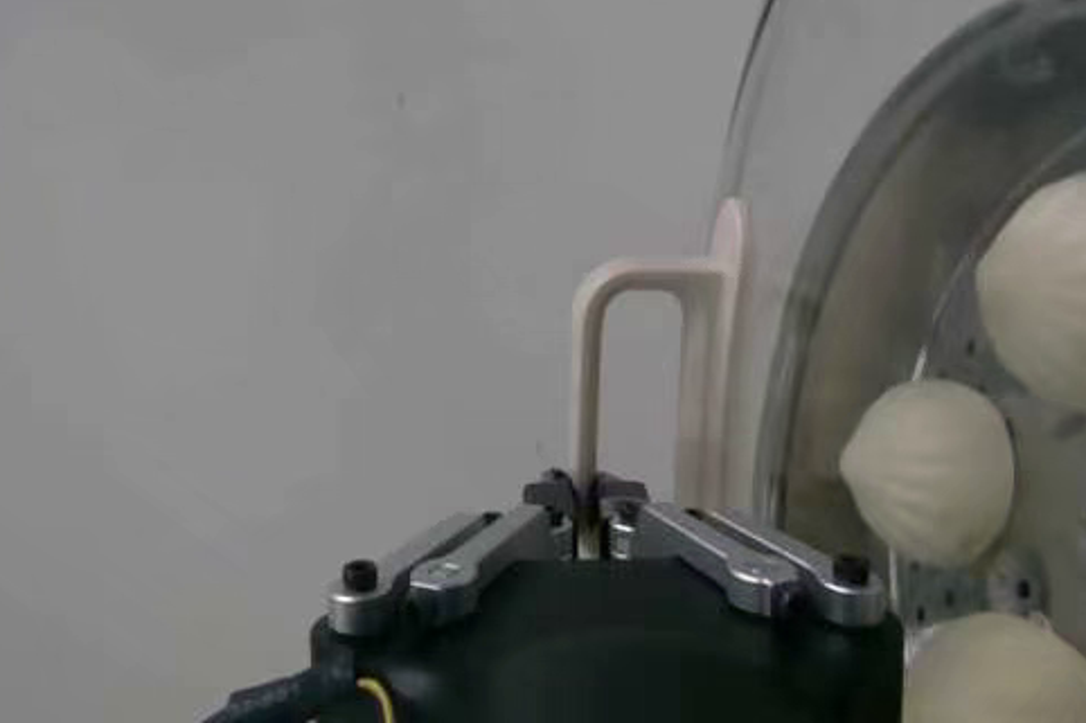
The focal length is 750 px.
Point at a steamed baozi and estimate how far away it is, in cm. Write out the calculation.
Position in the image: (929, 447)
Edges: (874, 529), (995, 408)
Apparent size = sqrt((995 - 874)^2 + (529 - 408)^2) = 171 px
True size: about 6.9 cm
Distance = focal length * true size / apparent size = 750 * 6.9 / 171 = 30.3 cm
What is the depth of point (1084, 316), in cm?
21.6
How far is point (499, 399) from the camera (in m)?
0.535
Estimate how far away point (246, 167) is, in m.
0.528
